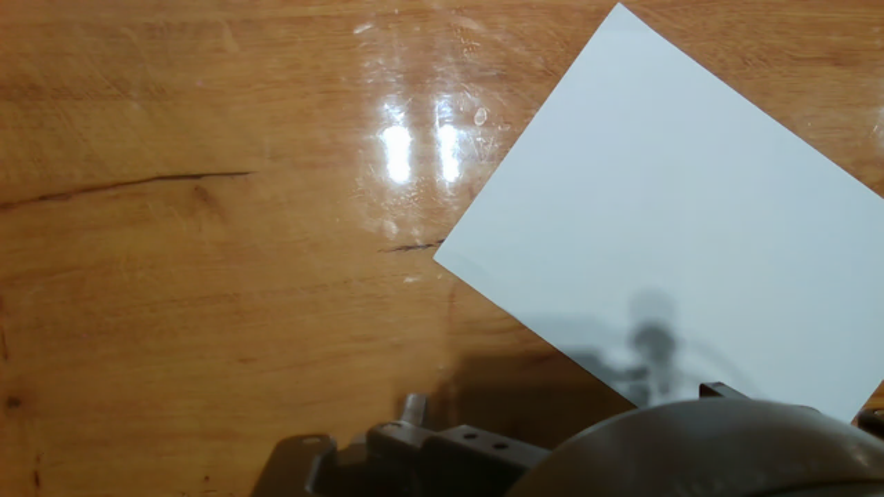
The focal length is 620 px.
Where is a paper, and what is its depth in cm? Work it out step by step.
Pixel: (667, 235)
Edge pixels: (609, 383), (791, 134)
Size in the image = sqrt((791 - 609)**2 + (383 - 134)**2) = 308 px
Real size ~ 20.8 cm
Depth = focal length * real size / size in the image = 620 * 20.8 / 308 = 41.9 cm
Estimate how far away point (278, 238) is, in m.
0.43
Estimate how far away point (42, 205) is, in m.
0.43
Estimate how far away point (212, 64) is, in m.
0.43
